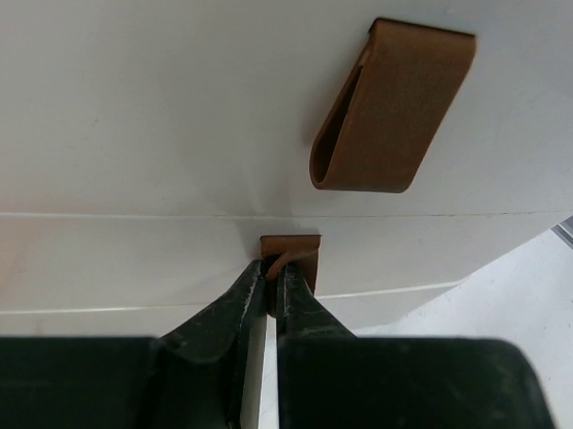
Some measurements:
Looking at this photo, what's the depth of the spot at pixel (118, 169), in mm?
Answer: About 92 mm from the camera.
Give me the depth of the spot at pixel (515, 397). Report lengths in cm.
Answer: Depth: 3.1 cm.
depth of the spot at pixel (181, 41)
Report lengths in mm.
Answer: 68 mm.
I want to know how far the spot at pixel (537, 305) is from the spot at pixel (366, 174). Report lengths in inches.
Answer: ~12.3 in
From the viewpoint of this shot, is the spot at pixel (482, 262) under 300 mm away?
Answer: yes
